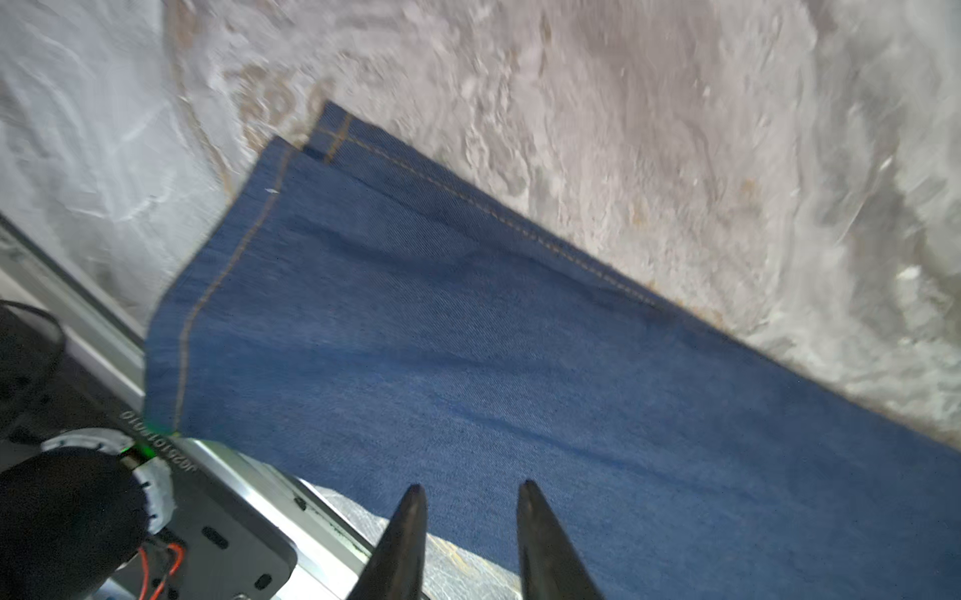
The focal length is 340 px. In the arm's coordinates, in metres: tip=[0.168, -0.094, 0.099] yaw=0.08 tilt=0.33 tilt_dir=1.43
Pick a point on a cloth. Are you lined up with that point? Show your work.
Cloth: pixel (385, 336)
Spot straight below the gripper: (455, 388)
Offset right in the image: about -0.034 m
Offset up in the image: about 0.028 m
Image right, in the arm's axes = (cos(yaw), sin(yaw)) = (cos(0.08), sin(0.08)) = (0.997, 0.080)
Image up, in the arm's axes = (-sin(yaw), cos(yaw)) = (-0.080, 0.997)
Move = offset right * image right + offset up * image up = -0.034 * (0.997, 0.080) + 0.028 * (-0.080, 0.997) = (-0.036, 0.025) m
Goal = tip + move = (0.168, -0.094) + (-0.036, 0.025) = (0.132, -0.069) m
Distance to move = sqrt((-0.036)^2 + 0.025^2) = 0.044 m
Lined up (within 0.02 m)? 0.044 >= 0.02, so no
